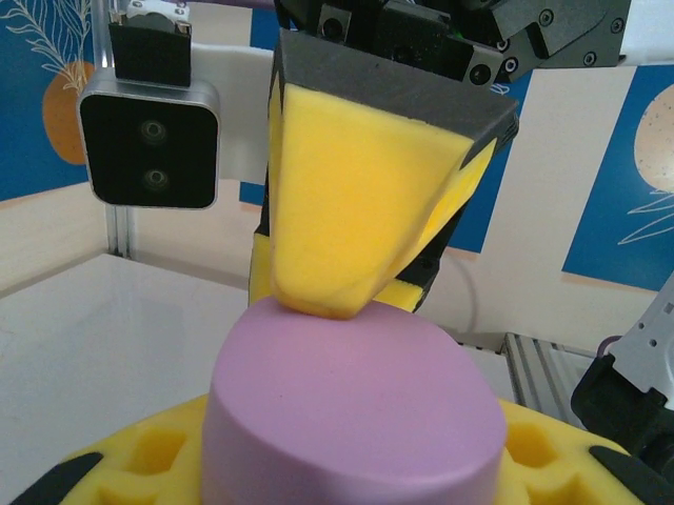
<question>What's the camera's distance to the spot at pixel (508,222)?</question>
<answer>0.634 m</answer>
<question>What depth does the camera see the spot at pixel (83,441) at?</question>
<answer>0.381 m</answer>
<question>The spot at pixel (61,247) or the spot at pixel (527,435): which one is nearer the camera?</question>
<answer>The spot at pixel (527,435)</answer>
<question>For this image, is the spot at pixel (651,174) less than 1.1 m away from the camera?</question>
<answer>Yes</answer>
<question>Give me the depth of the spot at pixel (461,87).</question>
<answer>0.090 m</answer>
